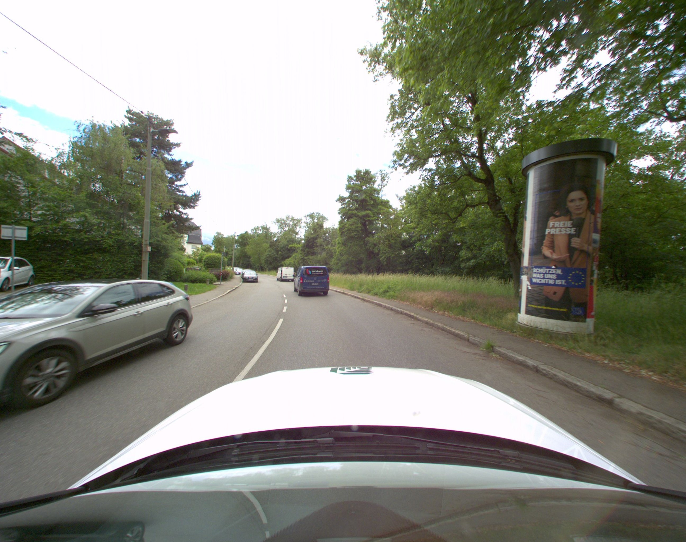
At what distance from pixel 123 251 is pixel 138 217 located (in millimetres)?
2625

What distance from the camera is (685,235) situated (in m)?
14.9

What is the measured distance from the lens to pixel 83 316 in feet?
12.5

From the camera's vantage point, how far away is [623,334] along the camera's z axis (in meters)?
5.42

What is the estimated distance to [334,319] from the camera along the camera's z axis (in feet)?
27.1

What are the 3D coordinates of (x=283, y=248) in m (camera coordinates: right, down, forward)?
(-19.21, -6.25, 76.77)

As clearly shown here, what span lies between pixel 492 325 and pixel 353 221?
79.2ft

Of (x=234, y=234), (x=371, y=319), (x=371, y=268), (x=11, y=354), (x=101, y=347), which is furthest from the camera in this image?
(x=234, y=234)

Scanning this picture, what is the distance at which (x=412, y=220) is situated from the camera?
45.9ft

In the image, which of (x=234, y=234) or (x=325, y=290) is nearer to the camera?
(x=325, y=290)

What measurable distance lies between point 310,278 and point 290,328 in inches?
319

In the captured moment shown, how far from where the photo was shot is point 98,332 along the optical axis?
3.77 m

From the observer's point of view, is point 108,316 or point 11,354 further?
point 108,316

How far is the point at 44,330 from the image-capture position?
11.0 feet

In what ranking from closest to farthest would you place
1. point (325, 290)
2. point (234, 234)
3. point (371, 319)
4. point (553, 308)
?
point (553, 308), point (371, 319), point (325, 290), point (234, 234)

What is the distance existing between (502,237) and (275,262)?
74.2 m

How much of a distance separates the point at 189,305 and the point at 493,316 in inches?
318

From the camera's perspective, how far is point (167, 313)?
17.5ft

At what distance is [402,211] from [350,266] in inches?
1170

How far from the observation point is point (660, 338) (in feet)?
14.5

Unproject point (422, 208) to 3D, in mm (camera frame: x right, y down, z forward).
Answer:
(3325, -2689, 11489)

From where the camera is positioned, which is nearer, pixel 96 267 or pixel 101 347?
pixel 101 347

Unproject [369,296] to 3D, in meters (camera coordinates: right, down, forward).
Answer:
(1.26, 1.52, 14.91)
